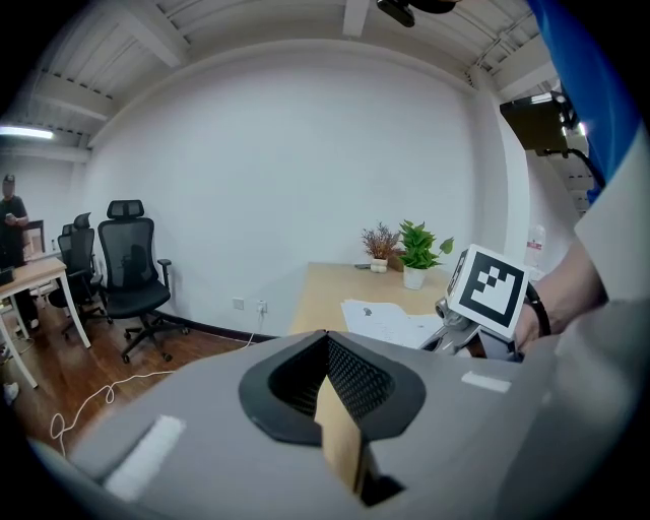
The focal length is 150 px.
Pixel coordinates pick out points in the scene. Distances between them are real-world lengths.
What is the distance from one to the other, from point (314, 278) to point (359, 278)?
22.0 centimetres

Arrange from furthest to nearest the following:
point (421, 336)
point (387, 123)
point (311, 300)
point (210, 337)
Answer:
point (210, 337), point (387, 123), point (311, 300), point (421, 336)

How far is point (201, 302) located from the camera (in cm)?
108.9

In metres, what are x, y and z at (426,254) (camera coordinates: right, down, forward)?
(0.438, -0.010, 0.580)

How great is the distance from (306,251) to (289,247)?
0.11 meters

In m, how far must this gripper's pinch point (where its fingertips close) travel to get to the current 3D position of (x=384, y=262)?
0.80

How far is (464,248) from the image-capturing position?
3.457 ft

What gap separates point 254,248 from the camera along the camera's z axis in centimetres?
101.2

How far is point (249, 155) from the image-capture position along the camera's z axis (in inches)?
34.69

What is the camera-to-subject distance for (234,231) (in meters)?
0.98

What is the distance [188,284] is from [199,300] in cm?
16.5

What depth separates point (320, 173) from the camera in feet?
3.04

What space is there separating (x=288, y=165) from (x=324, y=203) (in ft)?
1.16

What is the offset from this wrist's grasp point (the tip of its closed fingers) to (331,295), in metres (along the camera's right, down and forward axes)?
(0.022, 0.083, 0.424)

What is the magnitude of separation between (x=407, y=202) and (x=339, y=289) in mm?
841

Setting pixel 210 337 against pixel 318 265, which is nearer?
pixel 318 265

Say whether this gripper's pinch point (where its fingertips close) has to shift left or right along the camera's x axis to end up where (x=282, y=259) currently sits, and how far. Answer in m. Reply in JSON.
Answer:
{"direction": "left", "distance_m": 0.284}

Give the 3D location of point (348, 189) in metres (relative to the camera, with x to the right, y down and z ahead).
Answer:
(0.170, -0.445, 0.952)

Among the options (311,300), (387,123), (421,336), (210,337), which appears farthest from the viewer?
(210,337)

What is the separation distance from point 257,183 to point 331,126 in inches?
25.21

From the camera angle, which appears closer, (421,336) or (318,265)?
(421,336)

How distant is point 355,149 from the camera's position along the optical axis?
0.90 m

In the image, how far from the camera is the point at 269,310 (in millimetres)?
1103

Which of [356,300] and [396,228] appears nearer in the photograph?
[356,300]

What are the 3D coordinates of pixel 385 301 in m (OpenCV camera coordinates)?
(0.218, 0.156, 0.503)

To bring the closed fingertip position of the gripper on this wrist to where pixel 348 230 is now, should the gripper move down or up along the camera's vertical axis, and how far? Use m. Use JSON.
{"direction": "up", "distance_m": 0.233}

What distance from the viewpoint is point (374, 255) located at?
2.805 ft
